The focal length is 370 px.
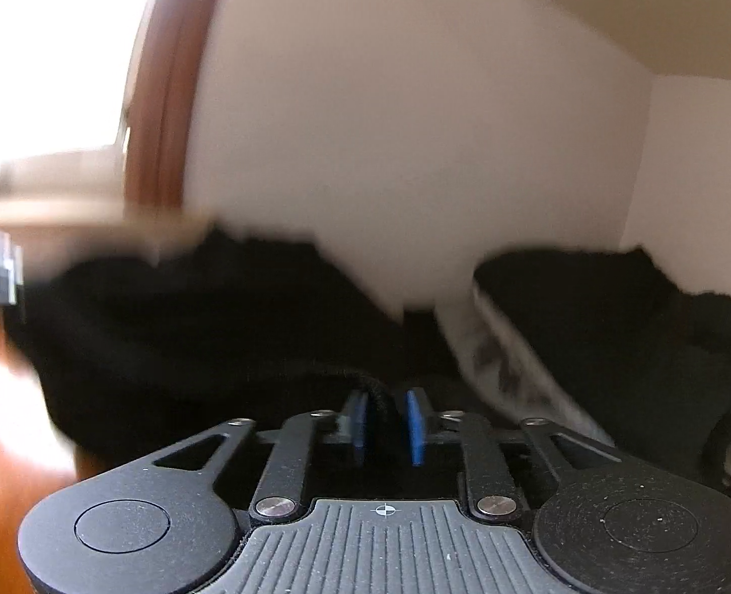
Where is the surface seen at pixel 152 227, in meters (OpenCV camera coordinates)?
(-0.200, -0.066, 0.307)

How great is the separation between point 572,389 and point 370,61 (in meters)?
0.35

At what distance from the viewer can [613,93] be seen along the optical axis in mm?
365

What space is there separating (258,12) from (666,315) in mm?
491

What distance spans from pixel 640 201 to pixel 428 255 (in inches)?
13.20

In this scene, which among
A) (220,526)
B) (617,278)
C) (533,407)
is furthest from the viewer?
(617,278)

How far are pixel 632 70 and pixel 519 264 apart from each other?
359mm

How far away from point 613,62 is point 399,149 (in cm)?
34.1

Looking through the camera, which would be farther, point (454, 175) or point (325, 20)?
point (454, 175)

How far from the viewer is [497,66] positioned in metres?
0.34

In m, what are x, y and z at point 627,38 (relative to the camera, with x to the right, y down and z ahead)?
(0.334, -0.341, 0.306)

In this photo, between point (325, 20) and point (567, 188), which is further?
point (567, 188)

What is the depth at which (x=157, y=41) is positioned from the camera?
10.39 inches

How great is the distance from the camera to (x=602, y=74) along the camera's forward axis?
35.3 centimetres

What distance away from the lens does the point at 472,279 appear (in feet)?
1.39

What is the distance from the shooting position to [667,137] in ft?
1.18

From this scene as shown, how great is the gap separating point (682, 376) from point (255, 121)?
42.1 cm

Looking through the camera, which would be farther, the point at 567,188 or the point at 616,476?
the point at 567,188

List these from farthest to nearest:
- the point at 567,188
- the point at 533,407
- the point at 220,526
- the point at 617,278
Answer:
1. the point at 567,188
2. the point at 617,278
3. the point at 533,407
4. the point at 220,526

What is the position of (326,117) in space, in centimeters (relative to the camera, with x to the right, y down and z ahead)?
(-3.9, -17.5, 33.7)

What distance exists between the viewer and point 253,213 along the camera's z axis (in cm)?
35.6

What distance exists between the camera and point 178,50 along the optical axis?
0.892 ft

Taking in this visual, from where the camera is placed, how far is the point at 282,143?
0.34 meters
